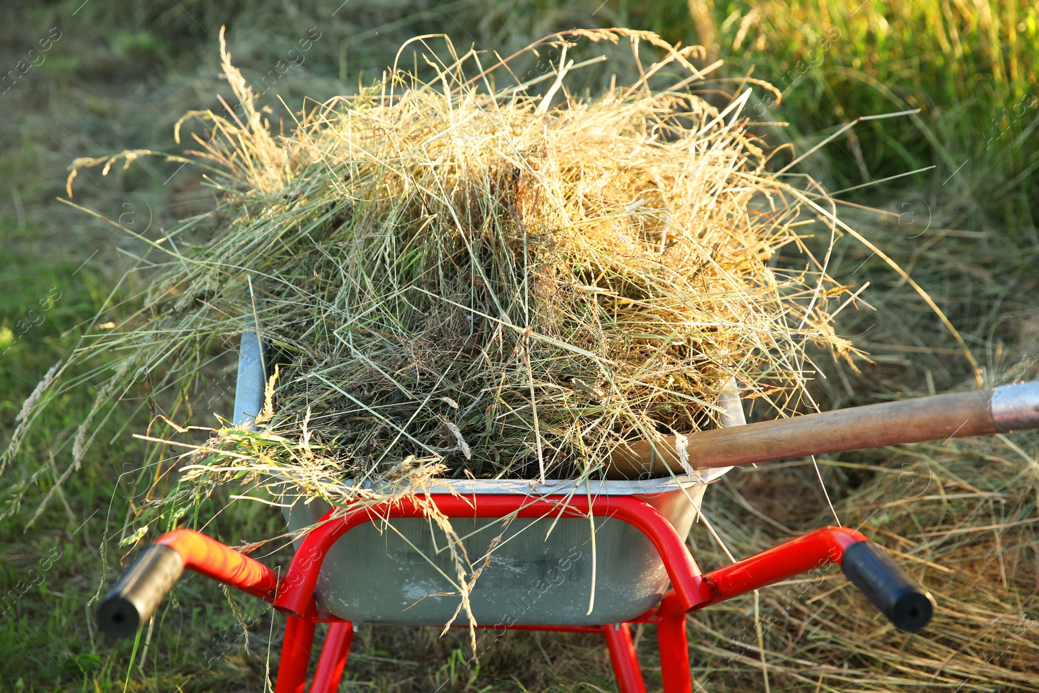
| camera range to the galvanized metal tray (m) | 1.252 |
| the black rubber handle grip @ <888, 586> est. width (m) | 0.040 |
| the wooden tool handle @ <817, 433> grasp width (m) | 0.038 |
